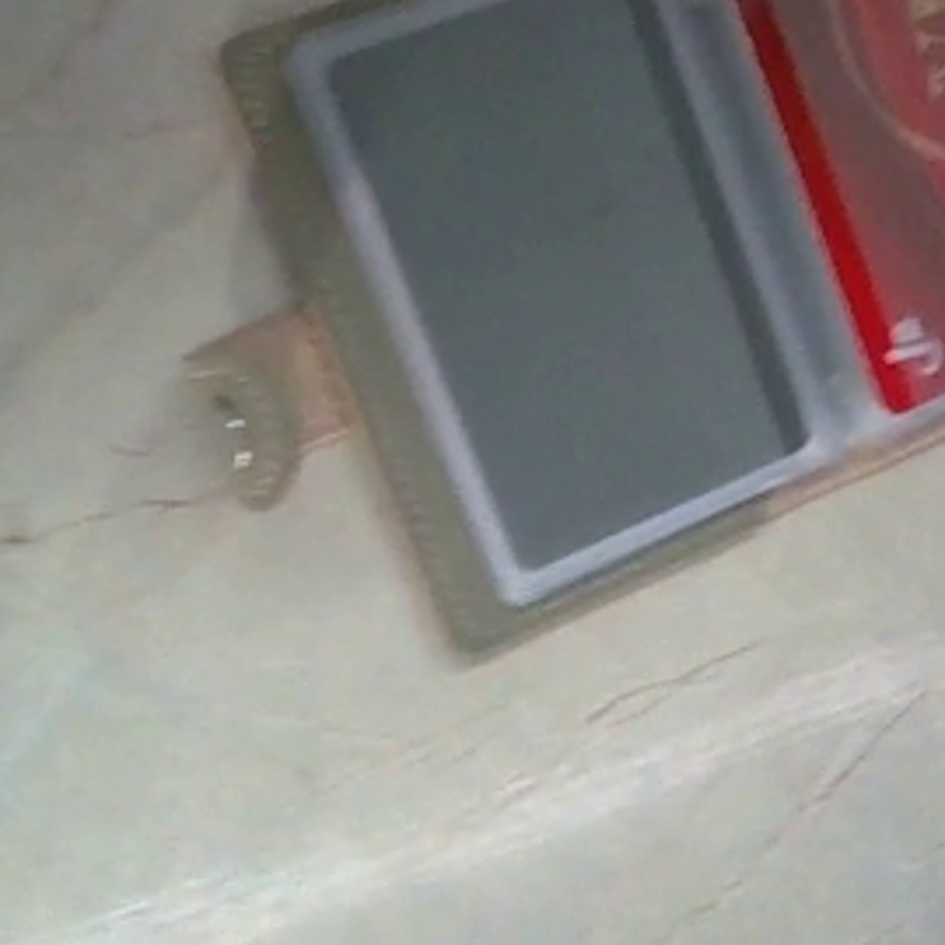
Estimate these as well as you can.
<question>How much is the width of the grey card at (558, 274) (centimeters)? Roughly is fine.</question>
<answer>5 centimeters</answer>
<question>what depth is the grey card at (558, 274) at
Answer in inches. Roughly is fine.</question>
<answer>9 inches</answer>
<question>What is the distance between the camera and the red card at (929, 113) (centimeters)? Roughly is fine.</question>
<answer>23 centimeters</answer>
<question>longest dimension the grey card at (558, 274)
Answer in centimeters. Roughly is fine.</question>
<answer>9 centimeters</answer>
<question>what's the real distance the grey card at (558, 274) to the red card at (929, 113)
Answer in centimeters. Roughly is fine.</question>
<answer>7 centimeters</answer>
